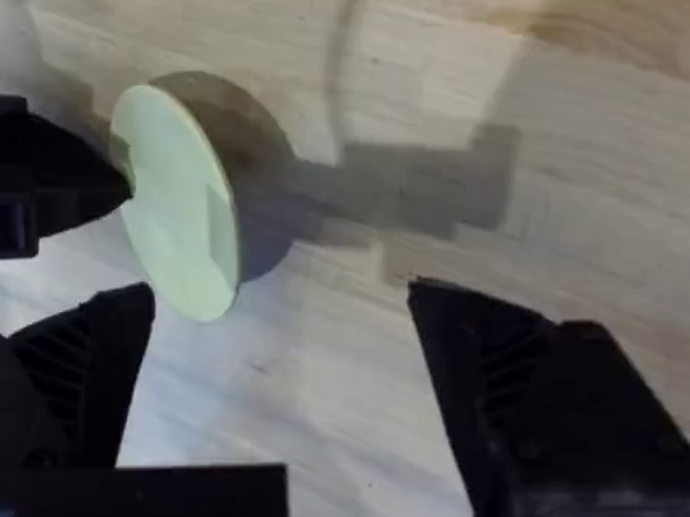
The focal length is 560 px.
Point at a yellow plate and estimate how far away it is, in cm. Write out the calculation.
Position in the image: (181, 211)
Endpoints: (137, 86), (215, 318)
Size in the image = √((215 − 137)² + (318 − 86)²) = 245 px
True size ≈ 11.2 cm
Distance from the camera = focal length × true size / size in the image = 560 × 11.2 / 245 = 25.6 cm
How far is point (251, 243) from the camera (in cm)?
29.3
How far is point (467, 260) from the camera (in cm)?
25.2
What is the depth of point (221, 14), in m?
0.243
